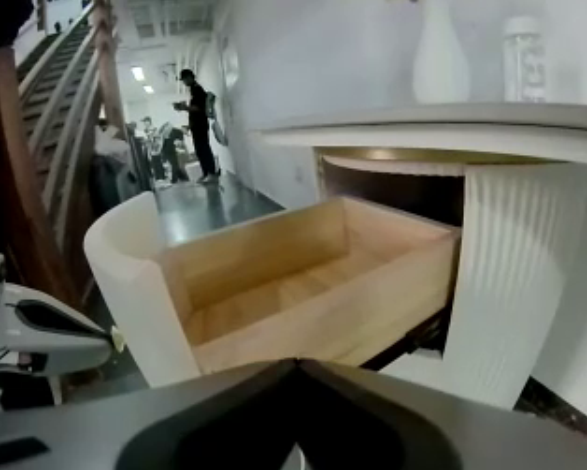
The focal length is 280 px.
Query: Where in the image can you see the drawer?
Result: (290, 287)
